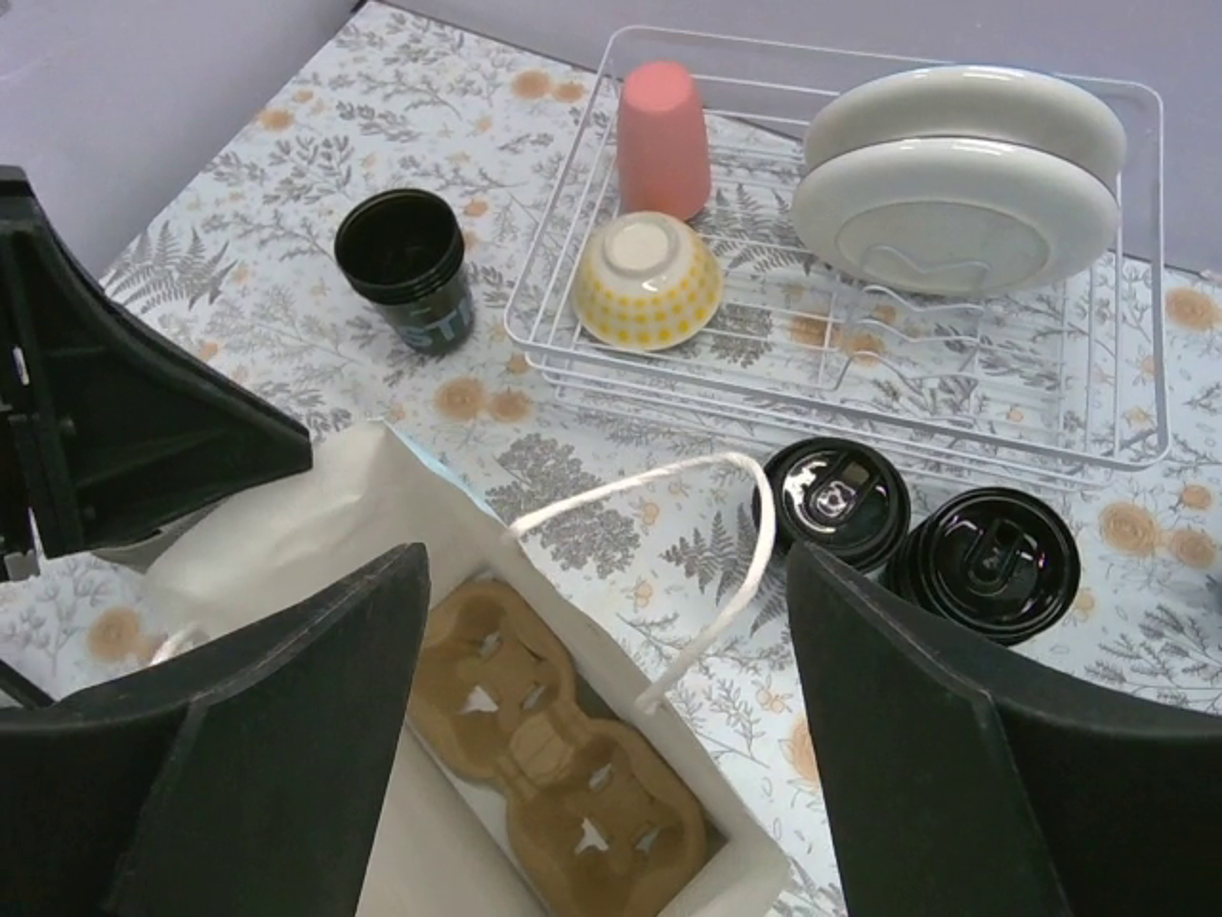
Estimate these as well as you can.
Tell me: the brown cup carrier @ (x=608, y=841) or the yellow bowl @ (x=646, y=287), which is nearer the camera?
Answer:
Should be the brown cup carrier.
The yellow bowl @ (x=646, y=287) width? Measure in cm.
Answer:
Roughly 10.9 centimeters.
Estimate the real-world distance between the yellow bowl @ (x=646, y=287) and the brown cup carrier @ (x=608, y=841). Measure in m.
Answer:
That's roughly 0.371 meters.
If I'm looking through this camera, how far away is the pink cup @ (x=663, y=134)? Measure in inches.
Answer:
That's 21.4 inches.
